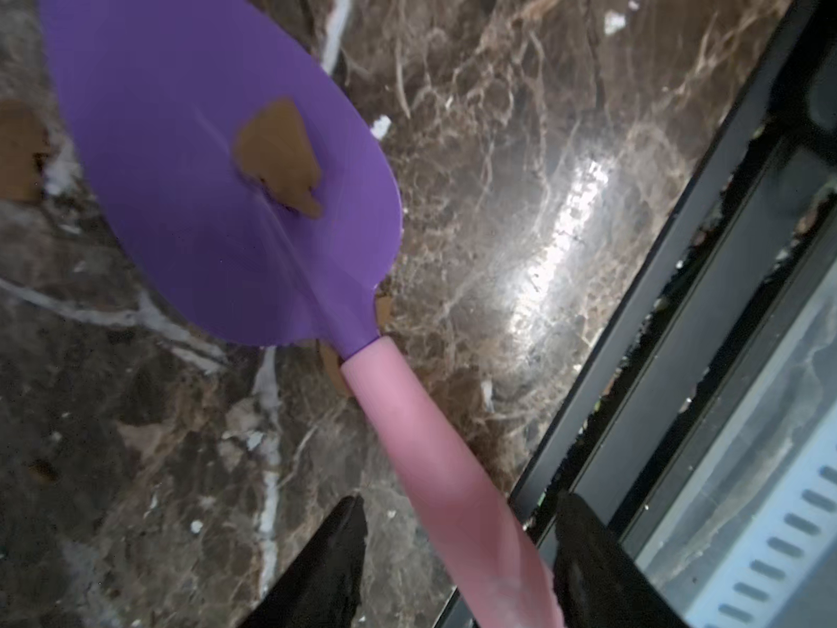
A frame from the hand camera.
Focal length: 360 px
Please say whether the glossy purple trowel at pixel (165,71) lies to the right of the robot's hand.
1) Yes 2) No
2) No
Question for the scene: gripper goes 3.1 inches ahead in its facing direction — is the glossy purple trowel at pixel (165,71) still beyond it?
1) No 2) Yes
1) No
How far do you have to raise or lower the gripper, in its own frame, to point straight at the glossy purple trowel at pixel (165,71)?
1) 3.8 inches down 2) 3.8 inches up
2) 3.8 inches up
